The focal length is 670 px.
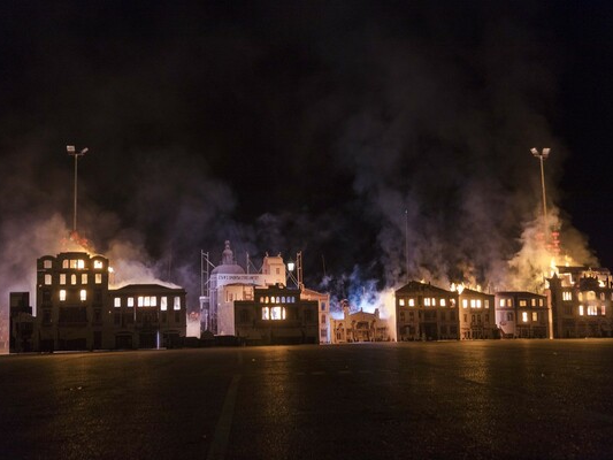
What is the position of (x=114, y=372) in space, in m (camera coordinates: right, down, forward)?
(-8.83, 6.54, 30.62)

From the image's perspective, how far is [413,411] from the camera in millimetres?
12676

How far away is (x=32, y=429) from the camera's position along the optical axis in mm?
11705

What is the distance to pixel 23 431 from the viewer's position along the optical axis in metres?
11.5

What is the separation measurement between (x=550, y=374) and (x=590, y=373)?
191cm

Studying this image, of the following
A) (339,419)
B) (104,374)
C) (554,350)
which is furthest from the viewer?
(554,350)

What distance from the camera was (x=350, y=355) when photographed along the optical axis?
43797 mm

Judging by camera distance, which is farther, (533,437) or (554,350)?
(554,350)

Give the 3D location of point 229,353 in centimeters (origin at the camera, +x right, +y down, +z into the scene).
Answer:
(-680, 1092, 5883)

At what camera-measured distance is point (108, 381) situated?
939 inches

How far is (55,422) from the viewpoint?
12.5 meters

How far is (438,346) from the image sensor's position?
64.2 m

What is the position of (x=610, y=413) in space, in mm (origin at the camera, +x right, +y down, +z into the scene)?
(5353, 3238, 11797)

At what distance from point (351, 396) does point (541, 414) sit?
17.1 feet

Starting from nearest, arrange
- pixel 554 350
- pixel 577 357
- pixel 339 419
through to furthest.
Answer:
1. pixel 339 419
2. pixel 577 357
3. pixel 554 350

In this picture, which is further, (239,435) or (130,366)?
(130,366)

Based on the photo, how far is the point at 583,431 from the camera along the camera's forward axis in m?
9.87

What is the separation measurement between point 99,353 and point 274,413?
67.3m

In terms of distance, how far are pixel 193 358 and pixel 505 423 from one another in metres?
40.1

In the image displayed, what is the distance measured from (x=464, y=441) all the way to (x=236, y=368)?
72.6 feet

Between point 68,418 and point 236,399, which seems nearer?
point 68,418

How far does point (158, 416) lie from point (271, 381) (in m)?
8.87

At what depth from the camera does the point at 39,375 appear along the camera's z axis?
1172 inches
